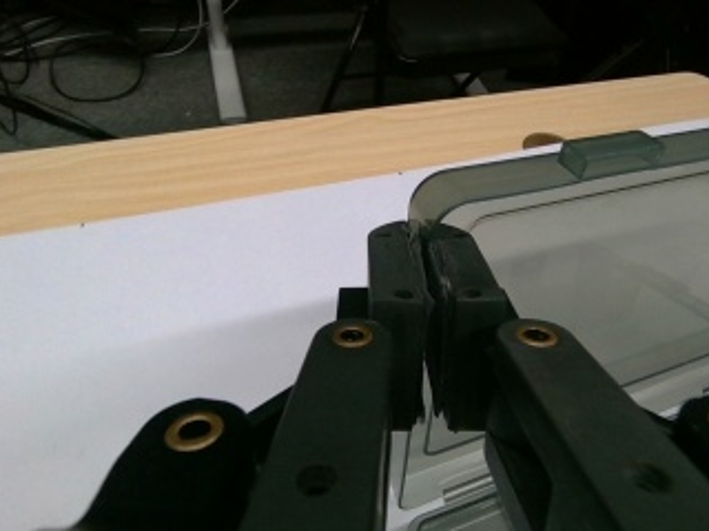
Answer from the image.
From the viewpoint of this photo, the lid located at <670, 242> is 15.4 centimetres away.
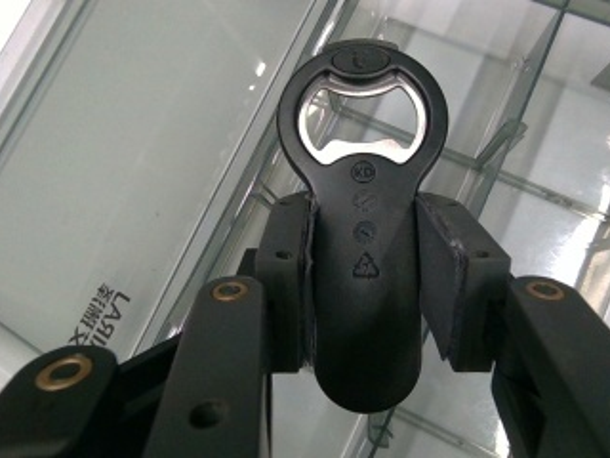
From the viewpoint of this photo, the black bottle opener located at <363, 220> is 9.0 centimetres away.
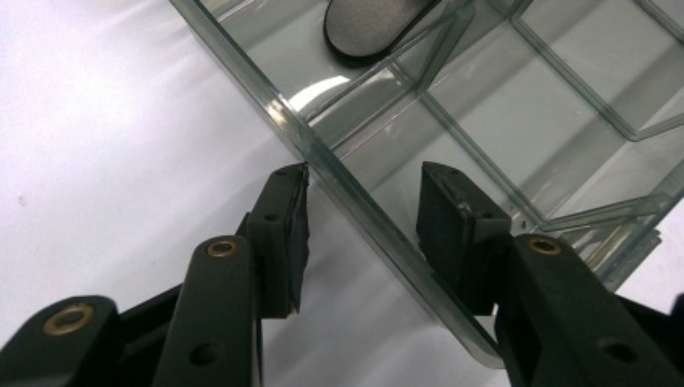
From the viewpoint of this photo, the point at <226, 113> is 11.5 centimetres away.
